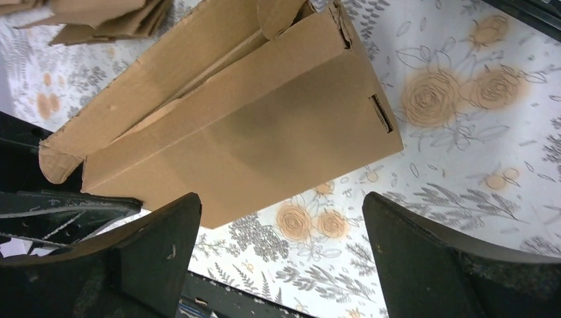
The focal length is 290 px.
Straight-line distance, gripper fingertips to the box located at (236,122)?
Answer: 4.7 cm
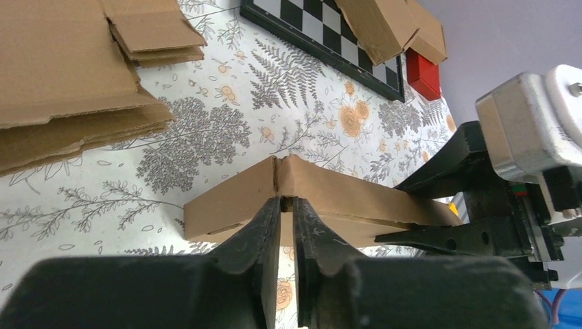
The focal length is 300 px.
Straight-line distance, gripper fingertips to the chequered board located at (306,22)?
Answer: 30.5 cm
